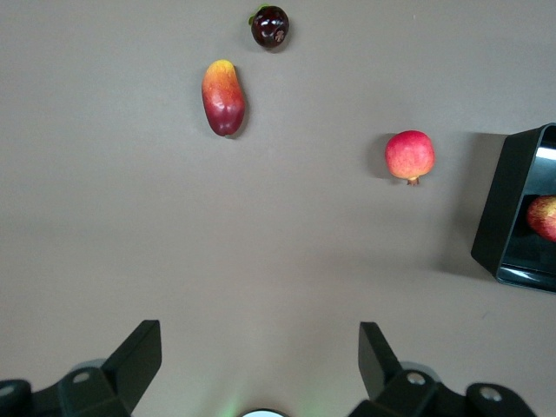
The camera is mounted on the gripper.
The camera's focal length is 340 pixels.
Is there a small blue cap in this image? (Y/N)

N

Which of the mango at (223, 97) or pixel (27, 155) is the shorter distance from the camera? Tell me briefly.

Should be the mango at (223, 97).

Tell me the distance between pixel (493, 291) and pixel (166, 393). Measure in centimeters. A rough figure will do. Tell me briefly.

About 68 cm, straight-line.

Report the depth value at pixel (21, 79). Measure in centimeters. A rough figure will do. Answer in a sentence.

That's 62 cm.

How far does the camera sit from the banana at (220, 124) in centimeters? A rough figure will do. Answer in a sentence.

I can't see the banana here.

